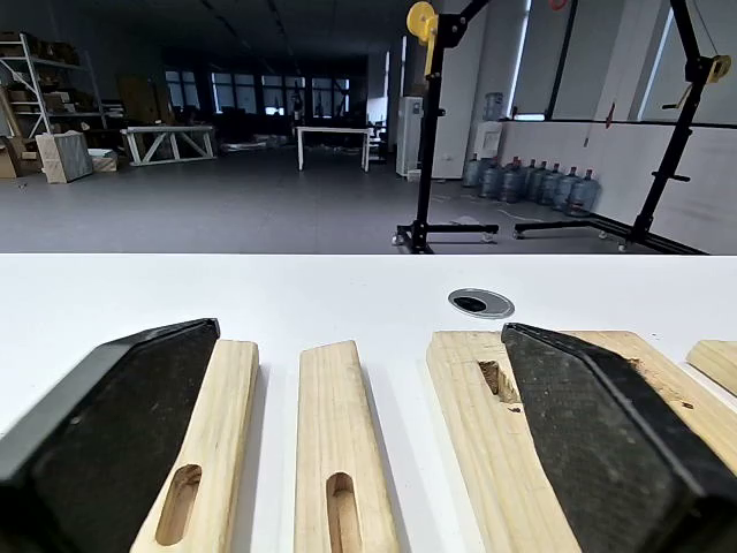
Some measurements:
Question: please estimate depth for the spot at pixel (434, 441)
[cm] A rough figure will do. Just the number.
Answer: 19

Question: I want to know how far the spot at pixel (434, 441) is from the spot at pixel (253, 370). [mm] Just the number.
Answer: 111

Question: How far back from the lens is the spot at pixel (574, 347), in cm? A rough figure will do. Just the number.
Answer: 7

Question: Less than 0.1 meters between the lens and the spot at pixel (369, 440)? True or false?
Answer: False.

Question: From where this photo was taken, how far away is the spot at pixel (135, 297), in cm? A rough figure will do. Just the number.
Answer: 32

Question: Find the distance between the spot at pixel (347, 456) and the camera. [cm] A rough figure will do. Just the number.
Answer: 15

